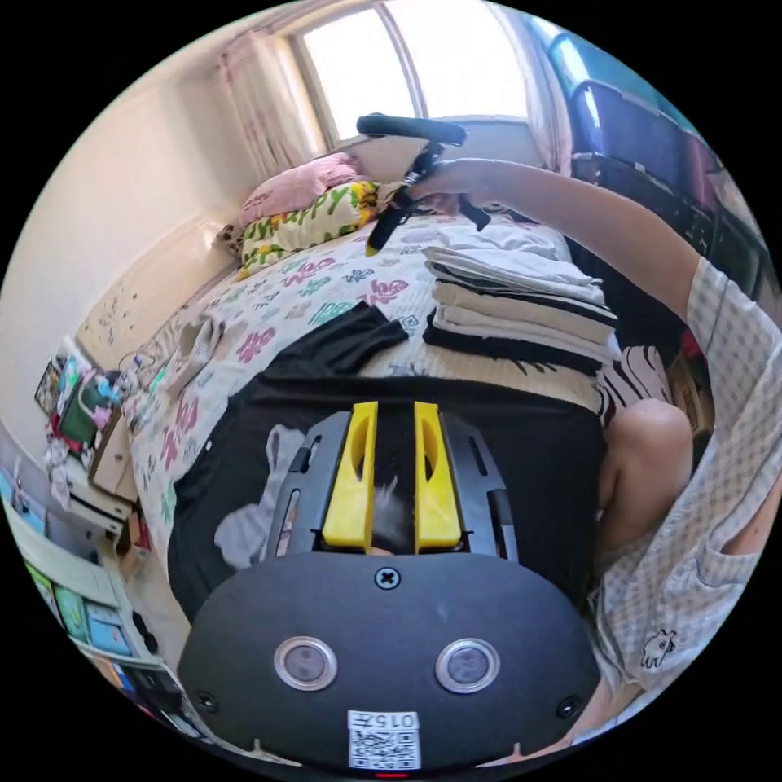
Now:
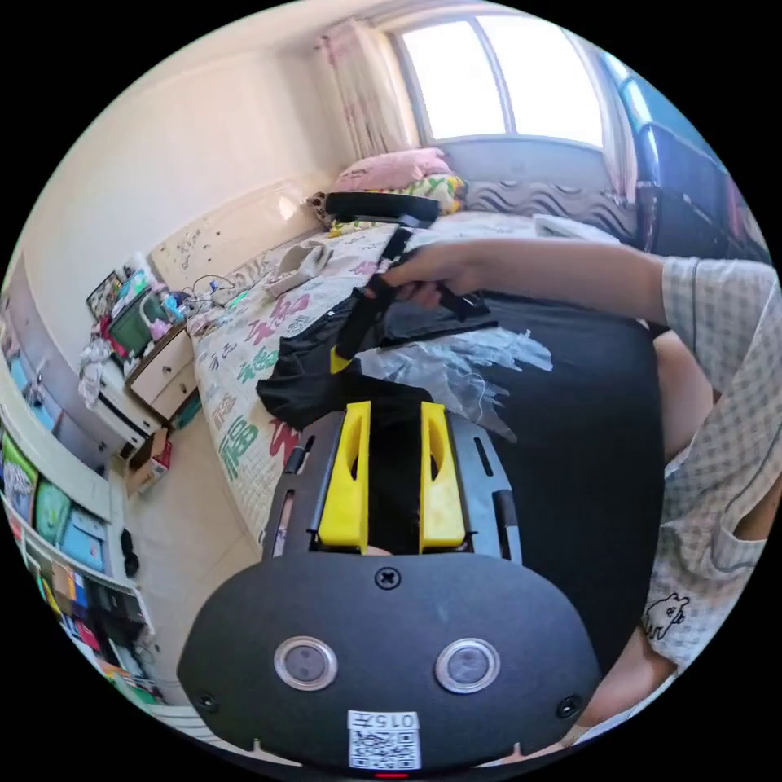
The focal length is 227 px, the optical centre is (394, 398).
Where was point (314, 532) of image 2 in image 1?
on the gripper
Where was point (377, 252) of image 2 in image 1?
[266, 314]
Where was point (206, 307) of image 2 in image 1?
[135, 388]
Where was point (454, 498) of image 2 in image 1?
moved
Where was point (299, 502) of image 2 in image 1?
on the gripper
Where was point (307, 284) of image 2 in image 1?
[201, 376]
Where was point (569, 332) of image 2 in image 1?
hidden
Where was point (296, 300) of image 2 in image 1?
[190, 406]
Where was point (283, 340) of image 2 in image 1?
[177, 486]
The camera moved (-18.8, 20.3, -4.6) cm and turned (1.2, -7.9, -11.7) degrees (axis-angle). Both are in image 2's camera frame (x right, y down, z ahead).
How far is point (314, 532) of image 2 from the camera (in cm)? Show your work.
Match in image 1: it moves with the camera, so can't triangulate
Estimated depth ≈ 6.0 cm
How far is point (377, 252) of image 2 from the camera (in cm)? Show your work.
Match in image 1: (266, 314)
Lens distortion: too large to triangulate
Estimated depth ≈ 70.6 cm
